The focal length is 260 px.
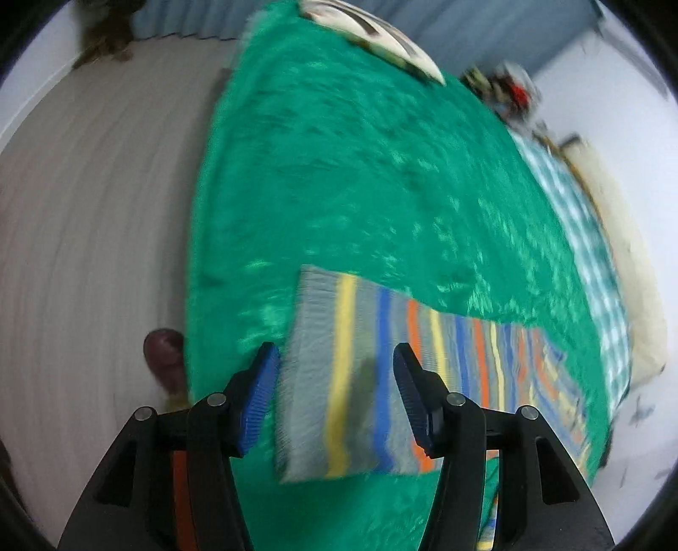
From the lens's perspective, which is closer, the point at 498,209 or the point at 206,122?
the point at 498,209

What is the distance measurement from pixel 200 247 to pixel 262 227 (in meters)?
0.038

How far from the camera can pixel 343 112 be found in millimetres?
216

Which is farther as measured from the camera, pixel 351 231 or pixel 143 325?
pixel 143 325

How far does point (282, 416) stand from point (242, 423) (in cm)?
4.2

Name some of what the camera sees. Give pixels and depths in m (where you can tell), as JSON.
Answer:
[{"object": "bedspread", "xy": [339, 169], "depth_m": 0.179}, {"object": "shoe", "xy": [163, 360]}]

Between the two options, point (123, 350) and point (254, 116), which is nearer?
point (254, 116)

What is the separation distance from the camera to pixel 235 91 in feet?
0.657

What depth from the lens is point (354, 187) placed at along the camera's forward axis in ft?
0.588

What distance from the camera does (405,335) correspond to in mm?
149

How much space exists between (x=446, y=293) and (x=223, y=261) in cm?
15.6

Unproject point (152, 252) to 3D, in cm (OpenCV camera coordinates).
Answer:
(-44.4, -6.5, 51.9)

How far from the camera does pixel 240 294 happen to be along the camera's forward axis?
0.126 meters

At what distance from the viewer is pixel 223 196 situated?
5.85 inches

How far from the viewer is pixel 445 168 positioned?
0.284 metres

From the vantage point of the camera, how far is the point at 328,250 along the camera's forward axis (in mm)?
149

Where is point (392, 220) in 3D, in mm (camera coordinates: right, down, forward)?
(42, -44, 187)

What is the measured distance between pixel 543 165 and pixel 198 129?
1720mm
